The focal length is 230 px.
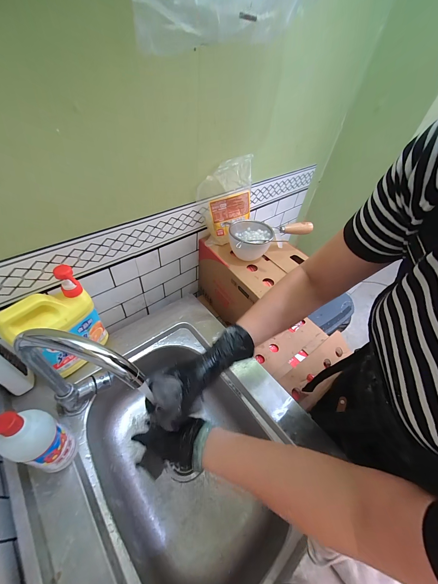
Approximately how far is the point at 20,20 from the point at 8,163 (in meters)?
0.220

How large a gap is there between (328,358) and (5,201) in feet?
2.861

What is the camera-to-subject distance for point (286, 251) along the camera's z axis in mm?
682

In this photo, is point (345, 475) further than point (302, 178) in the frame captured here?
No

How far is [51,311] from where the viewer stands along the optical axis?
1.358ft

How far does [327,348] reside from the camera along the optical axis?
694 mm

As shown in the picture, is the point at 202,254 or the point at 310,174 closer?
the point at 202,254

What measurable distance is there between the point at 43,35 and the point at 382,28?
0.959 m

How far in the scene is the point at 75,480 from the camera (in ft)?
1.328

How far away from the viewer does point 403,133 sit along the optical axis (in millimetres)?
963

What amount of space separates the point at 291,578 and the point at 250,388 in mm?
300

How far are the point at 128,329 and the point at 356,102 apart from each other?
1124 millimetres

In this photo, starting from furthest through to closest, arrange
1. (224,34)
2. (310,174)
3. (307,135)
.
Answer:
(310,174) → (307,135) → (224,34)

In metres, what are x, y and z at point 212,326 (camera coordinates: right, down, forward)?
(-0.019, 0.100, 0.660)

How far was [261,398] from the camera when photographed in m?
0.537

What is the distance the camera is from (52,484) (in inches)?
15.77

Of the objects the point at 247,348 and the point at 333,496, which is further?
the point at 247,348

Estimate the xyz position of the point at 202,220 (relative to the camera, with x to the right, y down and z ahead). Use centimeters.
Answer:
(-4.8, -20.8, 65.7)

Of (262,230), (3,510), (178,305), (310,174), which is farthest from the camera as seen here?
(310,174)

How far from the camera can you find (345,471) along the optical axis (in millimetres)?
264

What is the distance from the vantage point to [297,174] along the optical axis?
0.862 m

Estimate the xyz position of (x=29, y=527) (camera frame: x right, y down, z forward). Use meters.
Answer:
(-0.298, 0.369, 0.353)

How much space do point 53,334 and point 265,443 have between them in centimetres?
32.2
